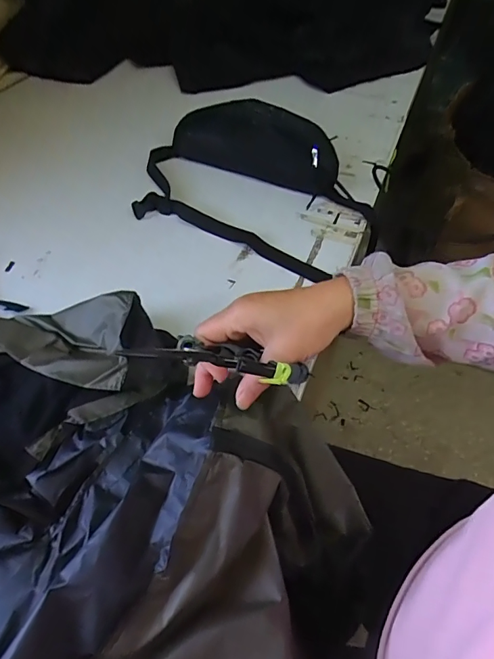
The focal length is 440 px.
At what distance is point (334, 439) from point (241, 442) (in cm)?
89.3

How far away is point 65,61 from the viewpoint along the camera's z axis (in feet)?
2.91

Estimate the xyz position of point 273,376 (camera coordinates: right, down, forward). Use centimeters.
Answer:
(1.9, 3.5, 32.4)

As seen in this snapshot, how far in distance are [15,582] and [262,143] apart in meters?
0.63

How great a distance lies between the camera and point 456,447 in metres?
1.13

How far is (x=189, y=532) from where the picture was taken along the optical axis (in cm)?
35.7

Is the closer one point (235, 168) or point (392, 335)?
point (392, 335)

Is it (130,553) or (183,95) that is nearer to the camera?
(130,553)

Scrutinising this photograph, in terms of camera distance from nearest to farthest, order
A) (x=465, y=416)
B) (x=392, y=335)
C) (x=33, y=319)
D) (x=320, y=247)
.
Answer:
1. (x=392, y=335)
2. (x=33, y=319)
3. (x=320, y=247)
4. (x=465, y=416)

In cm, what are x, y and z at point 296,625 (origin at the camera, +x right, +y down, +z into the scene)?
(5.5, 33.2, 48.8)

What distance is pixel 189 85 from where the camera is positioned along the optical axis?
124.2 cm

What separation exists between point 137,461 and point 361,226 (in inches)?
17.50

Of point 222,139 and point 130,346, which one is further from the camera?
point 222,139

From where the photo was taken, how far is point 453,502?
19.20 inches

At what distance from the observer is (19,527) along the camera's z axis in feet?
1.33

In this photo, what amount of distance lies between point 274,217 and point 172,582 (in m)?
0.50

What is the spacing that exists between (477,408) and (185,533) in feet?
3.66

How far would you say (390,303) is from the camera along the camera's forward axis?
0.33 meters

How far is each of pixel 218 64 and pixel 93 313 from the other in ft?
2.84

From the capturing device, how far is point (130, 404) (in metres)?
0.47

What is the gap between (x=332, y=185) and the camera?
25.71 inches

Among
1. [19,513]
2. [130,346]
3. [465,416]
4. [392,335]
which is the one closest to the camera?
[392,335]

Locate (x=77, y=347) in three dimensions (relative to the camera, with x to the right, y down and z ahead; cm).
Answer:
(-20.0, 2.1, 51.4)
